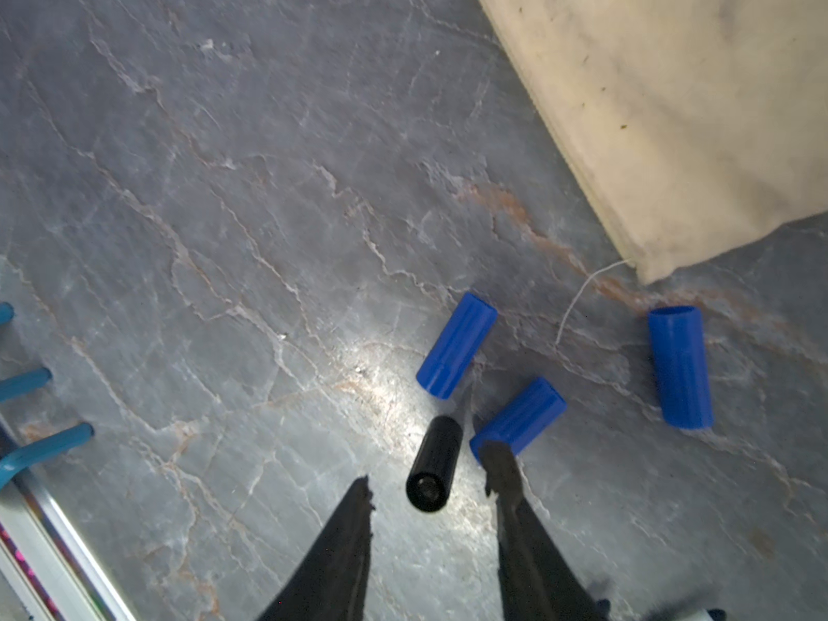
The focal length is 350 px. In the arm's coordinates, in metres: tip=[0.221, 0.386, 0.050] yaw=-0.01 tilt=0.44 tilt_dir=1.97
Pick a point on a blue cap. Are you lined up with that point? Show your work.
Blue cap: pixel (676, 322)
Where the gripper would land: (432, 485)
Error right in the picture ~ 0.071 m
Error up in the picture ~ 0.043 m
Picture right, in the arm's axes = (cos(yaw), sin(yaw)) = (cos(-0.01), sin(-0.01)) = (1.000, -0.010)
Picture up, in the arm's axes = (-sin(yaw), cos(yaw)) = (0.010, 1.000)
Move = error right * picture right + error up * picture up = 0.071 * (1.000, -0.010) + 0.043 * (0.010, 1.000) = (0.071, 0.042) m
Target = tip + move = (0.221, 0.386) + (0.071, 0.042) = (0.292, 0.428) m
Length of the move = sqrt(0.071**2 + 0.042**2) = 0.082 m
Lined up (within 0.02 m)? 0.082 >= 0.02, so no
